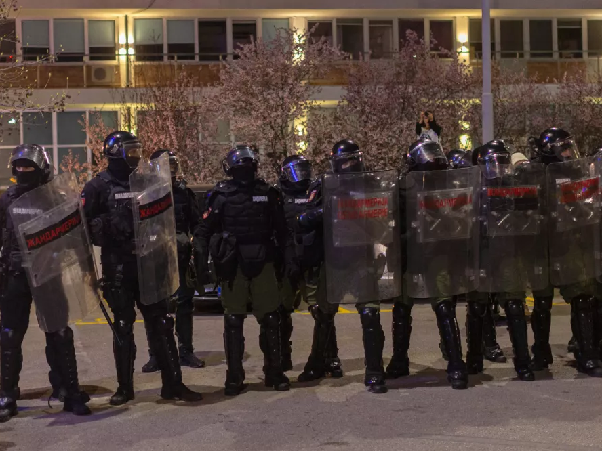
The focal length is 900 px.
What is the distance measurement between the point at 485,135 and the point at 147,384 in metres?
9.33

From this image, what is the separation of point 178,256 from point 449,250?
2441mm

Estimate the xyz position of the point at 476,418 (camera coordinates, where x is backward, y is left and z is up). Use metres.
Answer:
(-6.23, -1.21, -1.33)

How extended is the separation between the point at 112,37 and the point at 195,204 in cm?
2019

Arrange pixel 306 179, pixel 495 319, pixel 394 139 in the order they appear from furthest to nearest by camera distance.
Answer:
pixel 394 139 → pixel 495 319 → pixel 306 179

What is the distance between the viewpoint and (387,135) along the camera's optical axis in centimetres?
2062

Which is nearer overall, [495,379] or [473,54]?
[495,379]

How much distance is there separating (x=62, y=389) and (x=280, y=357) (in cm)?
180

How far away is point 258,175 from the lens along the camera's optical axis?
2026cm

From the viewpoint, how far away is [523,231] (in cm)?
769

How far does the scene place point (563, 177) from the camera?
770cm

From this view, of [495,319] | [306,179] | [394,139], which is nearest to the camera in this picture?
[306,179]

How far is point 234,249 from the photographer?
7.25m

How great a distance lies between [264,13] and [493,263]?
2124 centimetres

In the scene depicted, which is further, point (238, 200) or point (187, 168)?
point (187, 168)

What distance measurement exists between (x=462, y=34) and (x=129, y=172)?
23216 millimetres

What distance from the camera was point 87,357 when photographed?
373 inches

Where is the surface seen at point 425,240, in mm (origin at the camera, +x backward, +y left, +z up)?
(-7449, -1029, -126)

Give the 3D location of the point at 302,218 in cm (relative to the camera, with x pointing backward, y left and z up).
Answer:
(-740, -1, 6)

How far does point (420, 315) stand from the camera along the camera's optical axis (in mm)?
12317

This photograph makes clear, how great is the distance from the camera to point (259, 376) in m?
8.14

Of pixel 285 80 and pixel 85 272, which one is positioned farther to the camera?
pixel 285 80

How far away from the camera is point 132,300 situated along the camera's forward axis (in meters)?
7.05
